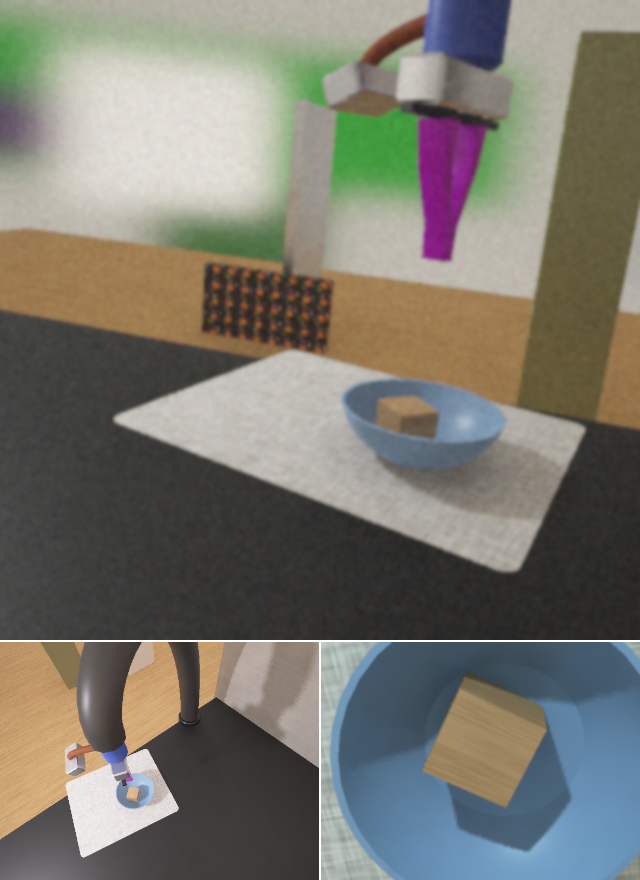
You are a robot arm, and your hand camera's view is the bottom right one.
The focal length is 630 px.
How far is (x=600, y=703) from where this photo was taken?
0.248 metres

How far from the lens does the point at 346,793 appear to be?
0.238 metres

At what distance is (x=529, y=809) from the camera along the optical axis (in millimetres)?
272

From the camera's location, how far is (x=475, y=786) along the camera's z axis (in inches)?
9.15

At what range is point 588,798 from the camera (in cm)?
26.1

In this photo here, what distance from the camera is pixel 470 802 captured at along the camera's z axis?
27.2cm
